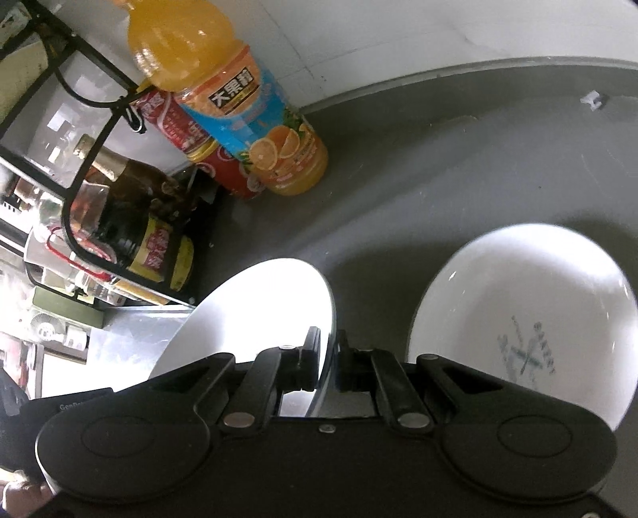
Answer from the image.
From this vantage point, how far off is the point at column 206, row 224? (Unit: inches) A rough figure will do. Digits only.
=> 14
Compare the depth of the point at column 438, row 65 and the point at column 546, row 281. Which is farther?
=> point at column 438, row 65
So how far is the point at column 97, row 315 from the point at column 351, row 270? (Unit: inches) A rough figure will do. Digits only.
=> 21
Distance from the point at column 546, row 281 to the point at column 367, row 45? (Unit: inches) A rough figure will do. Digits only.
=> 10
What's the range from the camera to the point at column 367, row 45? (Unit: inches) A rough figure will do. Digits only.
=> 9
